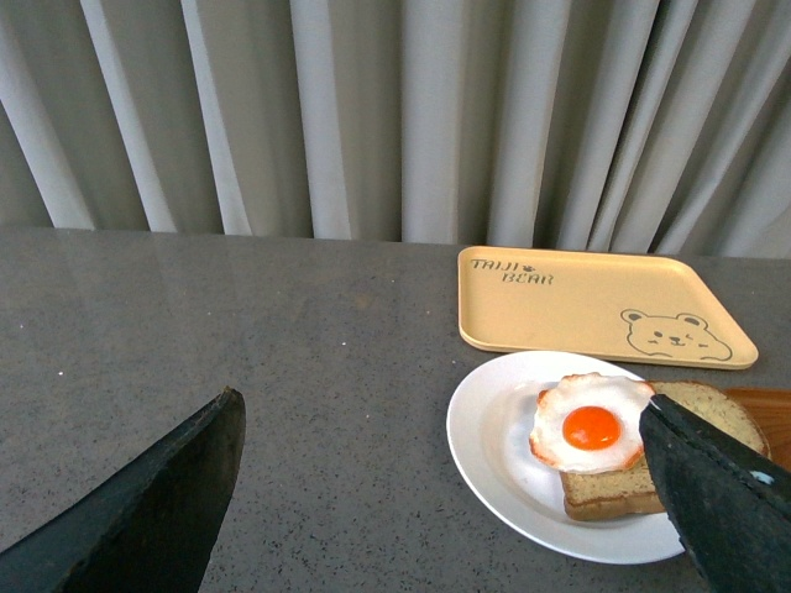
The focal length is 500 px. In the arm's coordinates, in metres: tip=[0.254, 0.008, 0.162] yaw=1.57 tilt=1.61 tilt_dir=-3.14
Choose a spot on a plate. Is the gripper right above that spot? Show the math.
Plate: at (496, 433)
Where the gripper would land: below the image
Offset right in the image: about 0.080 m
Offset up in the image: about 0.229 m
Image right, in the arm's axes = (cos(yaw), sin(yaw)) = (cos(1.57), sin(1.57)) = (0.001, 1.000)
Image up, in the arm's axes = (-sin(yaw), cos(yaw)) = (-1.000, 0.001)
Move = offset right * image right + offset up * image up = 0.080 * (0.001, 1.000) + 0.229 * (-1.000, 0.001) = (-0.229, 0.080) m
Target = tip + move = (0.254, 0.008) + (-0.229, 0.080) = (0.025, 0.088) m
Length of the move = sqrt((-0.229)^2 + 0.080^2) = 0.243 m
Lined up (within 0.02 m)? 0.243 >= 0.02, so no
